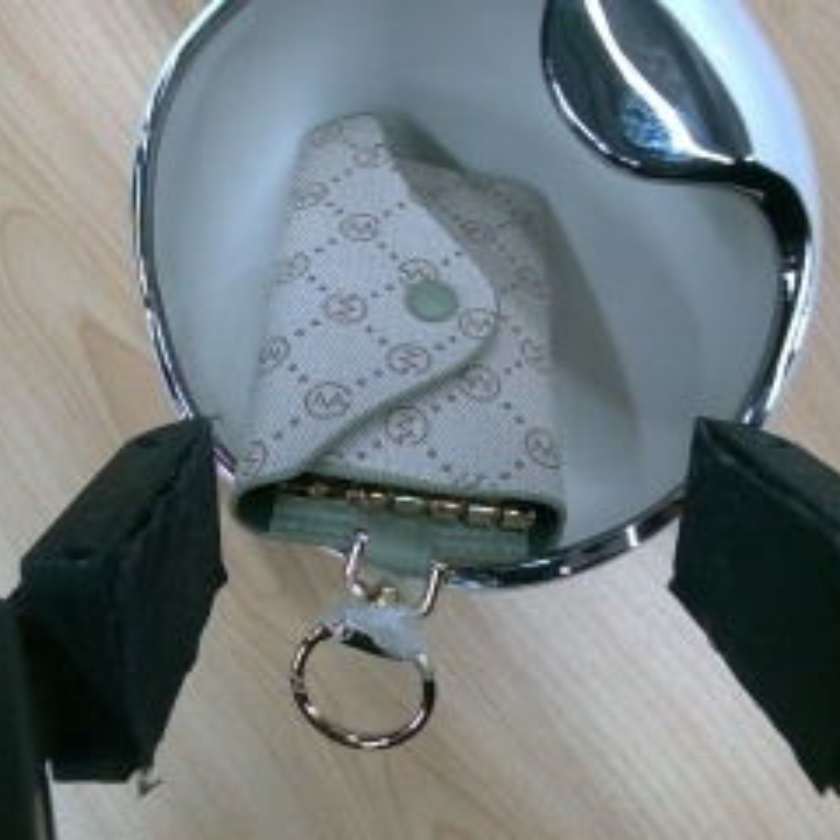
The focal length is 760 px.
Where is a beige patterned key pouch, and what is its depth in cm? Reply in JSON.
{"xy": [404, 449], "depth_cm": 14.1}
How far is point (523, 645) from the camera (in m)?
0.223
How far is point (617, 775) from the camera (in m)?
0.221
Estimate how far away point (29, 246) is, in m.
0.231
